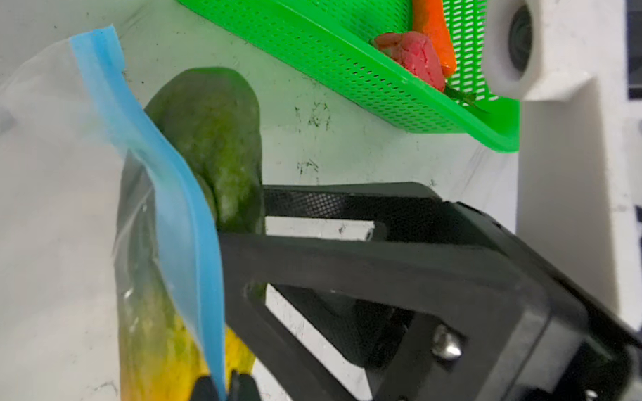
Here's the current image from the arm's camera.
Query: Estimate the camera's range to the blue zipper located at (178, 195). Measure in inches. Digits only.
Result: 4.1
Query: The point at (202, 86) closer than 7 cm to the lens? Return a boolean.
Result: false
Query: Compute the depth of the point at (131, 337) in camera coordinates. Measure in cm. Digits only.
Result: 13.5
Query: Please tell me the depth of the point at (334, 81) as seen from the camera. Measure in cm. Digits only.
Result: 39.3
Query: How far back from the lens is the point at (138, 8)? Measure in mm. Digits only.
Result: 311
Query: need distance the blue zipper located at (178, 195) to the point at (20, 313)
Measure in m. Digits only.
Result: 0.204
